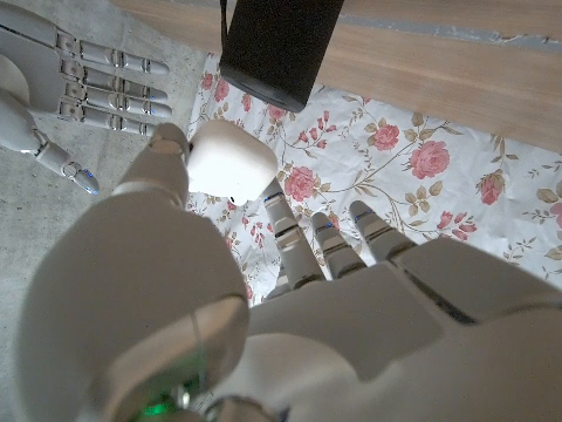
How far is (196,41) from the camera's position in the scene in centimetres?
70.7

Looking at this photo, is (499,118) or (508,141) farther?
(508,141)

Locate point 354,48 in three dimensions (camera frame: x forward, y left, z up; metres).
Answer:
(0.334, -0.092, 0.187)

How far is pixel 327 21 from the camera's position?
7.87 inches

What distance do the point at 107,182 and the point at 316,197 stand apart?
27.80 inches

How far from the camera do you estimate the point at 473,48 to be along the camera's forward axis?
0.761 ft

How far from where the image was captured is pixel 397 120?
1.637ft

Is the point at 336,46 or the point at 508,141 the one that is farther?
the point at 508,141

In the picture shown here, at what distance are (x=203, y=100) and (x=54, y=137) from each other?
1.377 feet

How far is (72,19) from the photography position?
0.666m

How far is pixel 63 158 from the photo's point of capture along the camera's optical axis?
27.1cm

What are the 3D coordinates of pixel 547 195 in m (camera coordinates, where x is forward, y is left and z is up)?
(0.382, -0.381, 0.020)

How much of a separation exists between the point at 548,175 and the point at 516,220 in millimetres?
69

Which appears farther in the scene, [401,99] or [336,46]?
[401,99]

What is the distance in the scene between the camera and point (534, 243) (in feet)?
1.272

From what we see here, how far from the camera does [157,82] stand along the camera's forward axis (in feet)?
2.808

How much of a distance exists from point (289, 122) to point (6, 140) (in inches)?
20.09

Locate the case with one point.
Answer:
(230,162)
